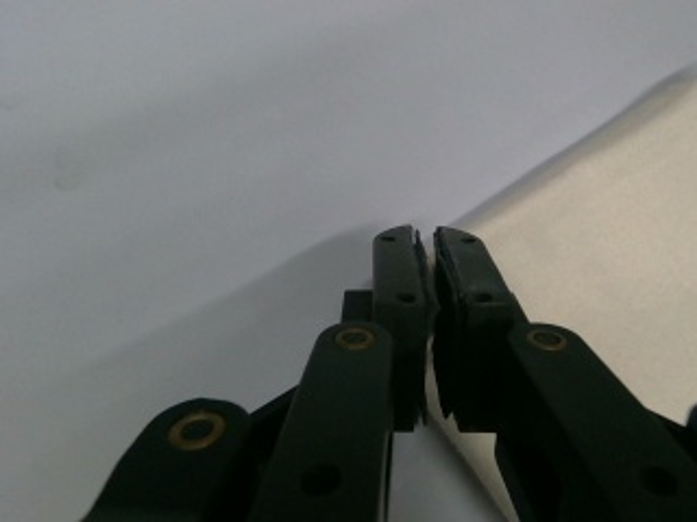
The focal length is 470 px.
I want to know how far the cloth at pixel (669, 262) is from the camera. 12.7 centimeters
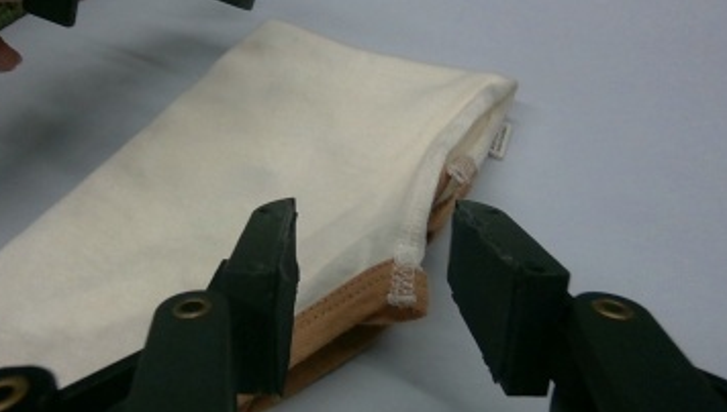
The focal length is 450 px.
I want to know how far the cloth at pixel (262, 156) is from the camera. 19.0 centimeters
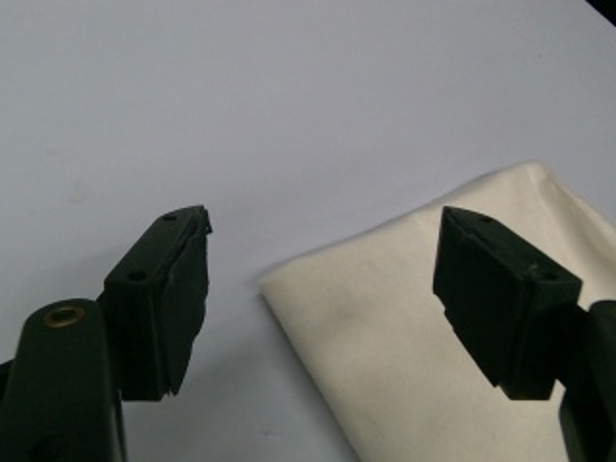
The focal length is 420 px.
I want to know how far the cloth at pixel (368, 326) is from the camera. 14.3 centimeters
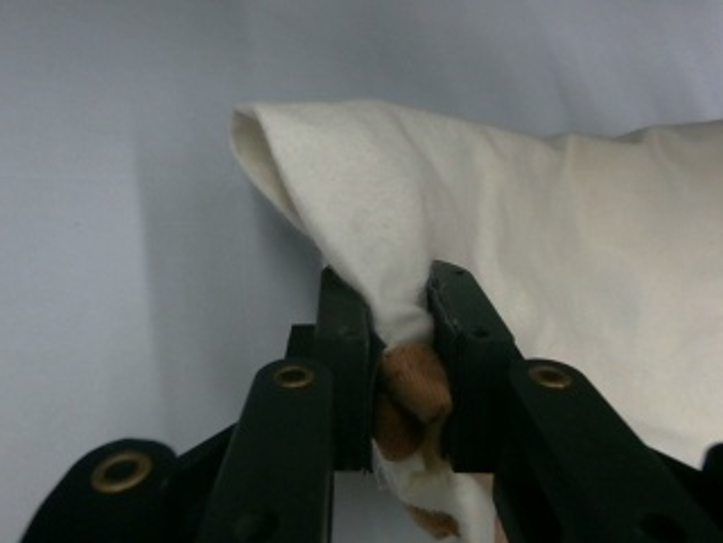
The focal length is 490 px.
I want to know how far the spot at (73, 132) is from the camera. 12.9 centimeters
